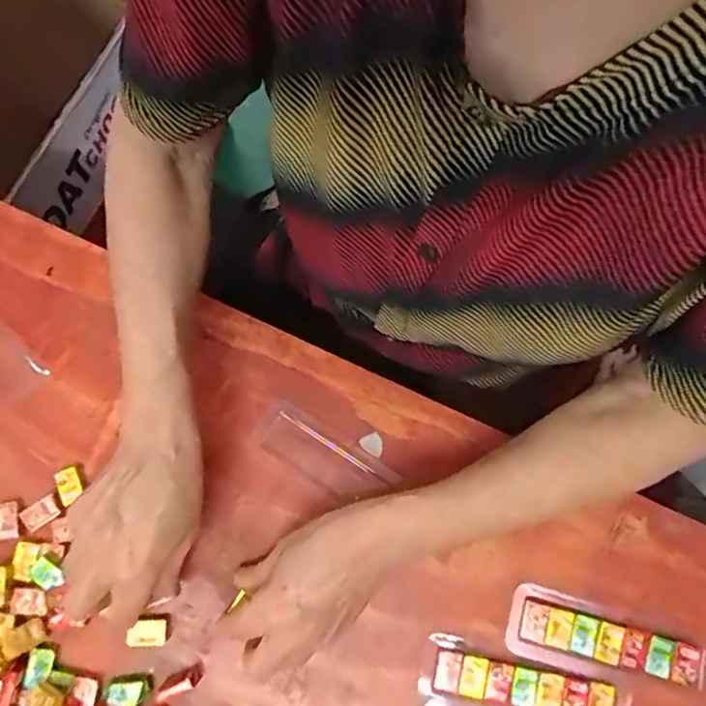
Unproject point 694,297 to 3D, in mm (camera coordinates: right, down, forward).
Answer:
(167, -27, 268)

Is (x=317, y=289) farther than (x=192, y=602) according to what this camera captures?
Yes

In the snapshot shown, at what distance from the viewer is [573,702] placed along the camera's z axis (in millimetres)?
366

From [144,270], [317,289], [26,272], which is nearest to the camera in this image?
[144,270]

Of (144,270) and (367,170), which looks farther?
(144,270)

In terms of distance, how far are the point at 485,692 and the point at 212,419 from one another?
268 millimetres

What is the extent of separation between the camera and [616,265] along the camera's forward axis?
0.848 feet

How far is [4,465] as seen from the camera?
398 millimetres

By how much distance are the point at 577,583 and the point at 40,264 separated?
46.5 centimetres

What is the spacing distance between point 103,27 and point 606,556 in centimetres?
129.1

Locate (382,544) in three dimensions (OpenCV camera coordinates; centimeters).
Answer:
(1.8, 11.7, 33.4)

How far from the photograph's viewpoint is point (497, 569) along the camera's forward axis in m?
0.384

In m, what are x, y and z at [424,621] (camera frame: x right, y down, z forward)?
(0.049, 0.184, 0.377)

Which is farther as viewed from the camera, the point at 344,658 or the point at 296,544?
the point at 344,658

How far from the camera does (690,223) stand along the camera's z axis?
223 millimetres

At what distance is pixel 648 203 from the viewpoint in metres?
0.233

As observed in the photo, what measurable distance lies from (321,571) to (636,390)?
0.718 feet

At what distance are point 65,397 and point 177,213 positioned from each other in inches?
6.77

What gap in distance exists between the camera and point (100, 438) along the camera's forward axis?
406 mm

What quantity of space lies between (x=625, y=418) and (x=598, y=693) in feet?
0.628

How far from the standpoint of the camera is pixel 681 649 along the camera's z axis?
1.220 feet

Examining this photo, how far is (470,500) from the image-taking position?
33.1cm

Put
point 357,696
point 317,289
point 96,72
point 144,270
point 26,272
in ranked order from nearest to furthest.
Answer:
point 144,270
point 357,696
point 26,272
point 317,289
point 96,72
